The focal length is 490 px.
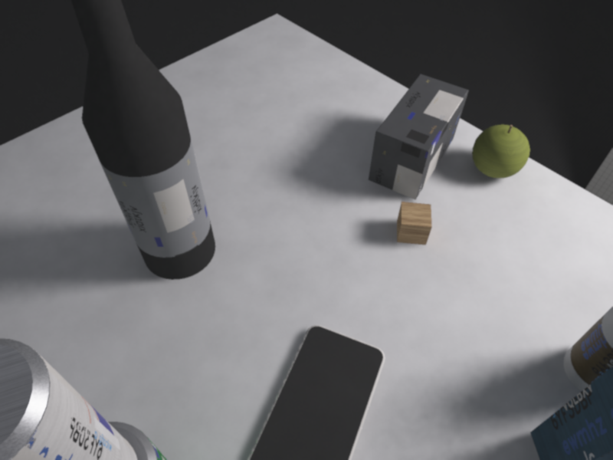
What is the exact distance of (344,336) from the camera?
459 millimetres

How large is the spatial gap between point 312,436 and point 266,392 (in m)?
0.056

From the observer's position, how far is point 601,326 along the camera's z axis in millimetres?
396

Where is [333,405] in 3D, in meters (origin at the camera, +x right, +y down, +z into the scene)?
(0.023, 0.149, 0.419)

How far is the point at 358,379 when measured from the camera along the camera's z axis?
434mm

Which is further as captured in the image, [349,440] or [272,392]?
[272,392]

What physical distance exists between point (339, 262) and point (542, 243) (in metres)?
0.223

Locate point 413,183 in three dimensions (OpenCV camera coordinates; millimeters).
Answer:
(121, -52, 557)

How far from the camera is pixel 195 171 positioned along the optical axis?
0.431 metres

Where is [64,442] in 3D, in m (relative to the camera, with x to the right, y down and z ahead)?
(-0.094, 0.083, 0.192)

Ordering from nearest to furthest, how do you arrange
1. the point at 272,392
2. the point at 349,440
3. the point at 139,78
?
the point at 139,78
the point at 349,440
the point at 272,392

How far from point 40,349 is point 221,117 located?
35.8 cm

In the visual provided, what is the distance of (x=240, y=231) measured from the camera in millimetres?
544

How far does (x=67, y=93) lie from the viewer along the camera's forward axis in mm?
2213

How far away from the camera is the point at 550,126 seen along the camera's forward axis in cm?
209.9

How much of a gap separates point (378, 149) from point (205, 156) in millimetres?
217

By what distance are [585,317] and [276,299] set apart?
0.303 metres

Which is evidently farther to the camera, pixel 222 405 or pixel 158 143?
pixel 222 405

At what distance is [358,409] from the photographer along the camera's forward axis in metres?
0.418

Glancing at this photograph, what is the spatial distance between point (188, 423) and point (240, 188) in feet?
0.889

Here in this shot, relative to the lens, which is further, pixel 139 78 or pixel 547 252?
pixel 547 252

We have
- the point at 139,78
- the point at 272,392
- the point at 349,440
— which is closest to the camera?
the point at 139,78

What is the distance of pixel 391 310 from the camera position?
0.485 meters
